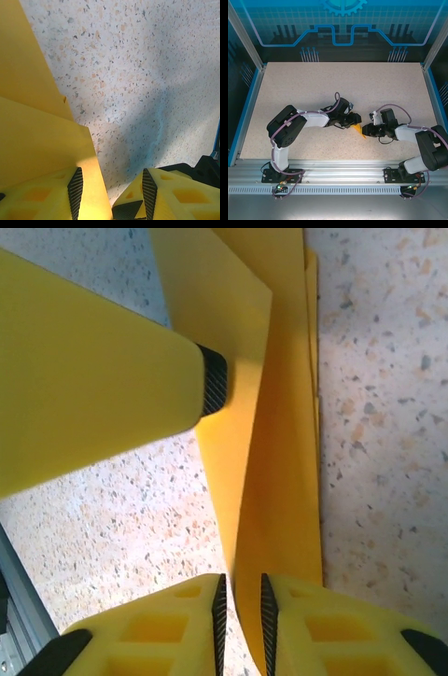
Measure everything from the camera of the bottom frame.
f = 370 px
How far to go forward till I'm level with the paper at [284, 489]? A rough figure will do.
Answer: 2 centimetres
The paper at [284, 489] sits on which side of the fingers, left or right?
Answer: Right
